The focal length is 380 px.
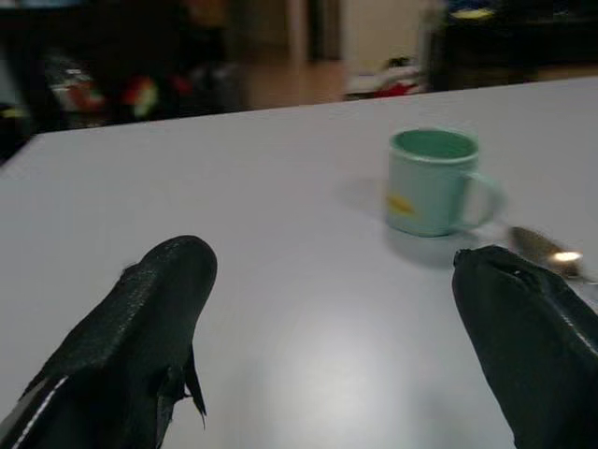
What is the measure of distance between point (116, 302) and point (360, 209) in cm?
34.9

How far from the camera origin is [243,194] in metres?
0.438

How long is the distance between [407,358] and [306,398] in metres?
0.071

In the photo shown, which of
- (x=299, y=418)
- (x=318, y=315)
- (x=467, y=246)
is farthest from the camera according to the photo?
(x=467, y=246)

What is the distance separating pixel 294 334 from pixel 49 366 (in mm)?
222

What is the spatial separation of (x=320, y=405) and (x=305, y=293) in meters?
0.094

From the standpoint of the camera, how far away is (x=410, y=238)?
0.357m

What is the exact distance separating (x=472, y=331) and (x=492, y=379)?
0.040 feet

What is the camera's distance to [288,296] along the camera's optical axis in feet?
0.994

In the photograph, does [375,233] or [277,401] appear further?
[375,233]

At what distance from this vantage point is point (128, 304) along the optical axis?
0.219 ft

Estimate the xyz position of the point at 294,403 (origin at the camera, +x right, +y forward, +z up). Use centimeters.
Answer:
(-0.4, 22.8, -10.7)

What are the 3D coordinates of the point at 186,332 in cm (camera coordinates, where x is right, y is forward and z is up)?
(-2.6, 8.5, -2.4)

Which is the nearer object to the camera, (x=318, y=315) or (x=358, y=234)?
(x=318, y=315)

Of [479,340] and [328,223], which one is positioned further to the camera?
[328,223]

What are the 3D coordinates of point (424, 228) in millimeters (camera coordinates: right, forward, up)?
(113, 352, -3)

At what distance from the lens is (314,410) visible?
22.4 centimetres

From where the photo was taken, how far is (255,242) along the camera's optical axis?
36.2 cm

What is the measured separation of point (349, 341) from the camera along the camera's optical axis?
26.3cm

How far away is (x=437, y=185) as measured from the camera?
325mm

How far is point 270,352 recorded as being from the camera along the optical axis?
0.852ft

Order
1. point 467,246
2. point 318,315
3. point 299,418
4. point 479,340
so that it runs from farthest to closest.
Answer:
point 467,246, point 318,315, point 299,418, point 479,340

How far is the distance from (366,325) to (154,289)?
0.737 ft
